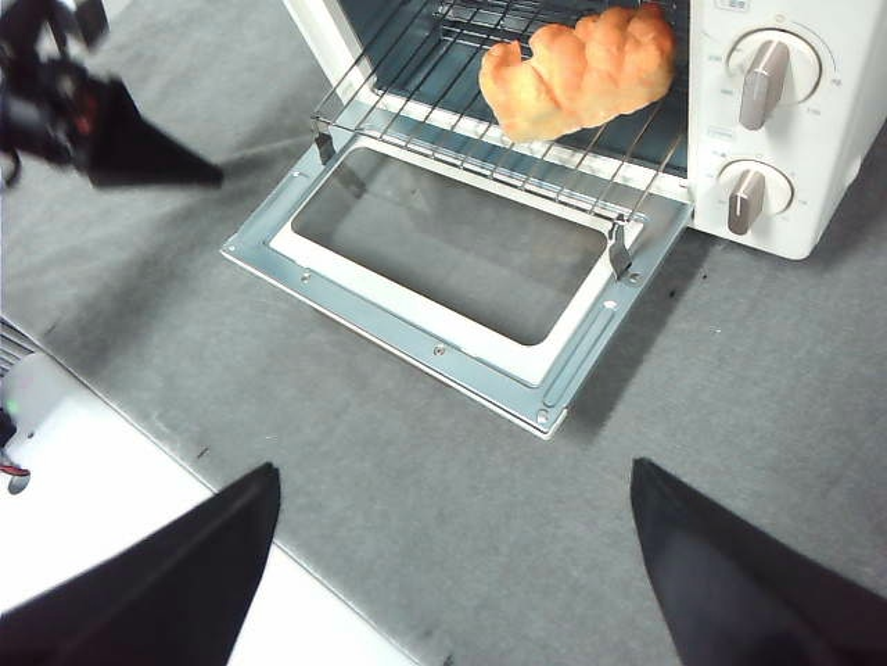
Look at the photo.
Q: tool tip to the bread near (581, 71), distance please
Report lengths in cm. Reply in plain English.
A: The bread near (581, 71) lies roughly 28.0 cm from the fingertips.
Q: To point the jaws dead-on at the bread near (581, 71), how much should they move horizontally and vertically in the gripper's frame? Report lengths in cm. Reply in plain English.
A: Aligning the claw with the bread near (581, 71) in the tool frame takes 6.7 cm to the right and 8.0 cm up.
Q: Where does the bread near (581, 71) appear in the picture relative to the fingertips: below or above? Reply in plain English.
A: The bread near (581, 71) appears above the fingertips in the picture.
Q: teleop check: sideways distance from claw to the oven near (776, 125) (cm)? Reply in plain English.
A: With respect to the gripper tips, the lateral displacement of the oven near (776, 125) is 14.3 cm to the right.
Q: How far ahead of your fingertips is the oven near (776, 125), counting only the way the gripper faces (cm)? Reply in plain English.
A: In the pointing direction, the distance still to close between the jaws and the oven near (776, 125) is 19.0 cm.
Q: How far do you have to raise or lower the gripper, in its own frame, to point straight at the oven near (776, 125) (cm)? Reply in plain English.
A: The TCP, moving up or down in gripper coordinates to center on the oven near (776, 125), needs to go 5.6 cm up.
